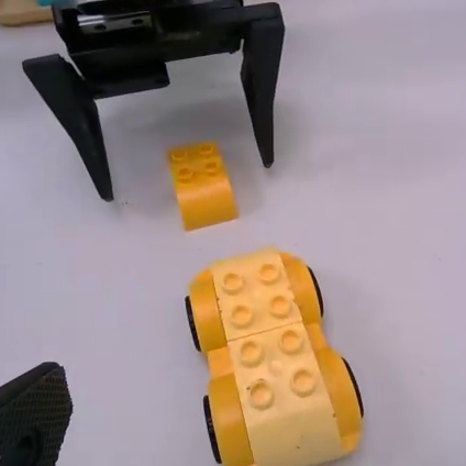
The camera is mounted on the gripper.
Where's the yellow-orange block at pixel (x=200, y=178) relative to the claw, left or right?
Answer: Left
